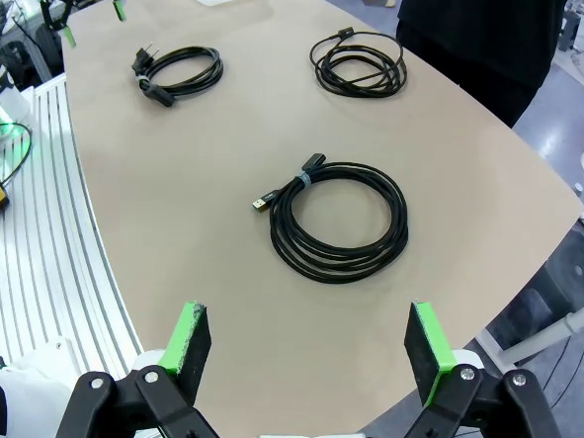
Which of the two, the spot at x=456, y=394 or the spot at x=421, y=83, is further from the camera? The spot at x=421, y=83
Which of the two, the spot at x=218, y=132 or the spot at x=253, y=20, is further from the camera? The spot at x=253, y=20
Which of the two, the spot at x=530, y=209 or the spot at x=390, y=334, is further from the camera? The spot at x=530, y=209
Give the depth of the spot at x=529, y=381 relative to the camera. ~7.9 centimetres
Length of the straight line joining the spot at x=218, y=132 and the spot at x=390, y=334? ~34.1 centimetres
